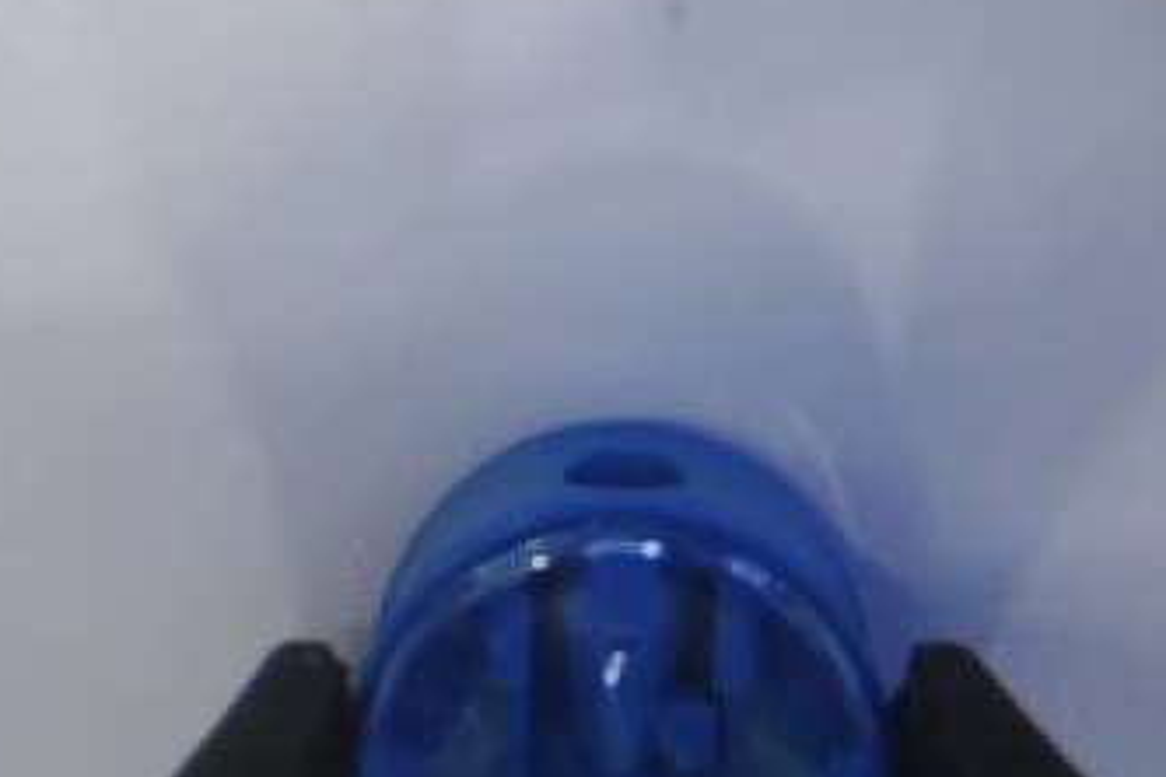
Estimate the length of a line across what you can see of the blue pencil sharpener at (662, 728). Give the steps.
Actual size ≈ 3.3 cm
Endpoints: (362, 728), (880, 728)
Size in the image = 880 − 362 = 518 px
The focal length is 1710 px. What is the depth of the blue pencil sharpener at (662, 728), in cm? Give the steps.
Distance = focal length × actual size ÷ size in the image = 1710 × 3.3 ÷ 518 = 10.9 cm
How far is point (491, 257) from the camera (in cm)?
11.9
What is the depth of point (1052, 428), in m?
0.12
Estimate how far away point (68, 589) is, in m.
0.13
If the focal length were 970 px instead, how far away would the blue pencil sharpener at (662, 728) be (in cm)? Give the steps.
Distance = focal length × actual size ÷ size in the image = 970 × 3.3 ÷ 518 = 6.2 cm
